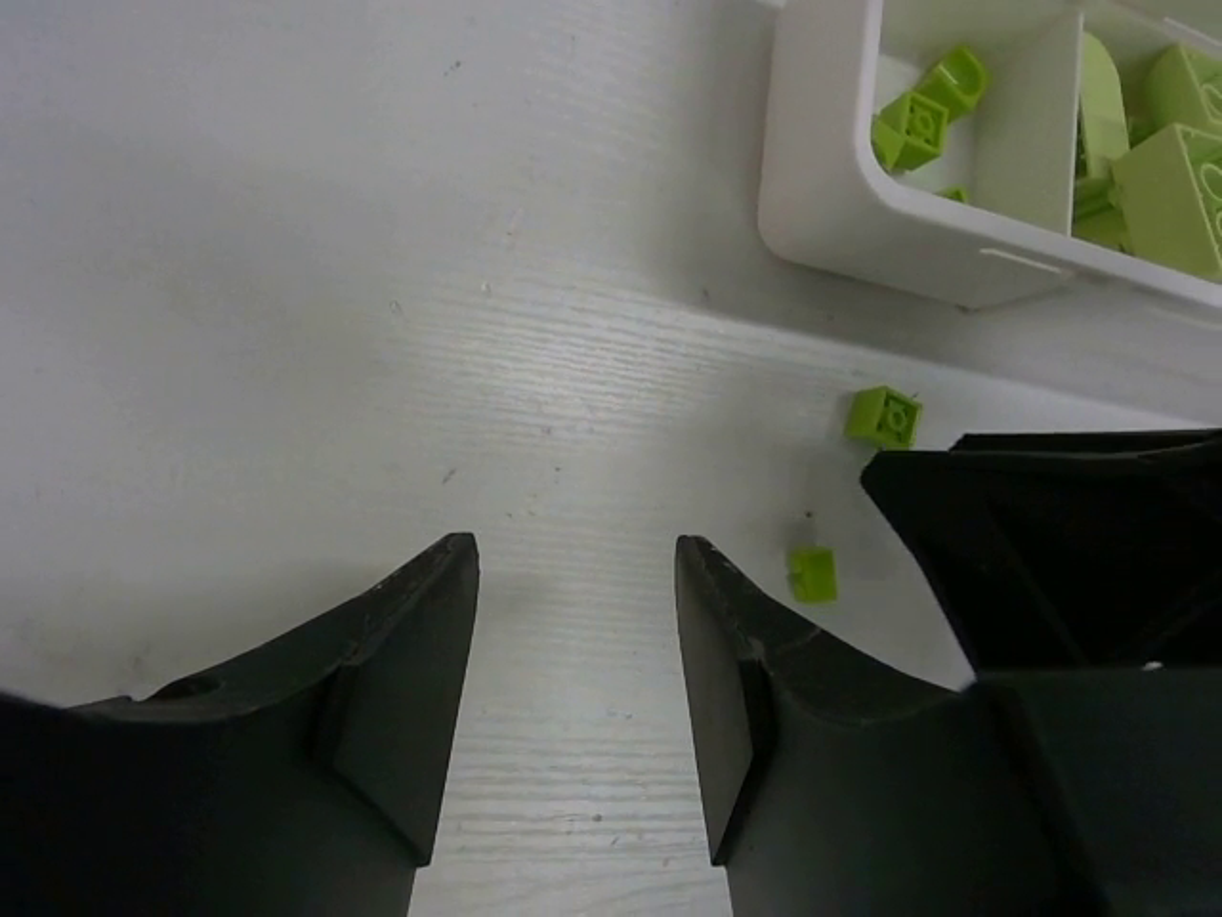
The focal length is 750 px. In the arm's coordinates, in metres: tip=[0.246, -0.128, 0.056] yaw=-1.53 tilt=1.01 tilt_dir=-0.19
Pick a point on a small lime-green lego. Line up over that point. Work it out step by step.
Small lime-green lego: pixel (812, 564)
Where the gripper would land: (527, 546)
Offset right in the image ≈ 0.085 m
Offset up in the image ≈ -0.006 m
Image right, in the arm's axes = (cos(yaw), sin(yaw)) = (cos(-1.53), sin(-1.53)) = (0.041, -0.999)
Image up, in the arm's axes = (-sin(yaw), cos(yaw)) = (0.999, 0.041)
Move = offset right × image right + offset up × image up = 0.085 × (0.041, -0.999) + (-0.006) × (0.999, 0.041) = (-0.003, -0.085) m
Goal = tip + move = (0.246, -0.128) + (-0.003, -0.085) = (0.243, -0.213) m
Length of the move = √((-0.003)² + (-0.085)²) = 0.085 m
Lined up already (within 0.02 m)? 0.085 ≥ 0.02, so no
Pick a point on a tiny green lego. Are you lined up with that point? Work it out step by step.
Tiny green lego: pixel (884, 419)
Where the gripper would land: (527, 546)
Offset right in the image ≈ 0.109 m
Offset up in the image ≈ 0.038 m
Image right, in the arm's axes = (cos(yaw), sin(yaw)) = (cos(-1.53), sin(-1.53)) = (0.041, -0.999)
Image up, in the arm's axes = (-sin(yaw), cos(yaw)) = (0.999, 0.041)
Move = offset right × image right + offset up × image up = 0.109 × (0.041, -0.999) + 0.038 × (0.999, 0.041) = (0.042, -0.107) m
Goal = tip + move = (0.246, -0.128) + (0.042, -0.107) = (0.288, -0.235) m
Length of the move = √(0.042² + (-0.107)²) = 0.115 m
Lined up (within 0.02 m)? 0.115 ≥ 0.02, so no
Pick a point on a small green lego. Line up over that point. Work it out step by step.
Small green lego: pixel (1169, 182)
Where the gripper would land: (527, 546)
Offset right in the image ≈ 0.173 m
Offset up in the image ≈ 0.101 m
Image right, in the arm's axes = (cos(yaw), sin(yaw)) = (cos(-1.53), sin(-1.53)) = (0.041, -0.999)
Image up, in the arm's axes = (-sin(yaw), cos(yaw)) = (0.999, 0.041)
Move = offset right × image right + offset up × image up = 0.173 × (0.041, -0.999) + 0.101 × (0.999, 0.041) = (0.108, -0.169) m
Goal = tip + move = (0.246, -0.128) + (0.108, -0.169) = (0.354, -0.297) m
Length of the move = √(0.108² + (-0.169)²) = 0.201 m
Lined up already (within 0.02 m)? 0.201 ≥ 0.02, so no
